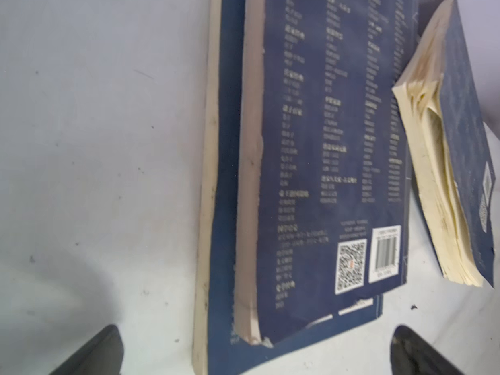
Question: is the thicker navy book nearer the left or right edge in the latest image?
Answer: right

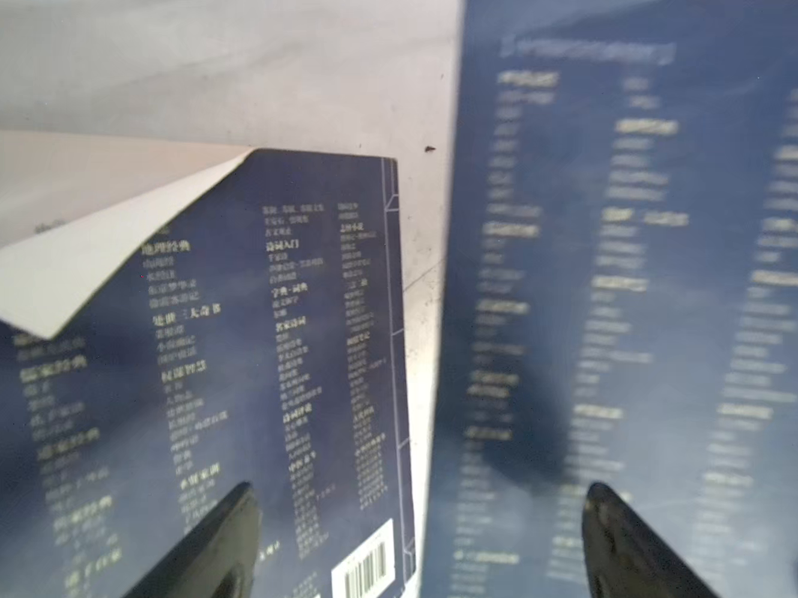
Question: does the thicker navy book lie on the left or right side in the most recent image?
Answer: right

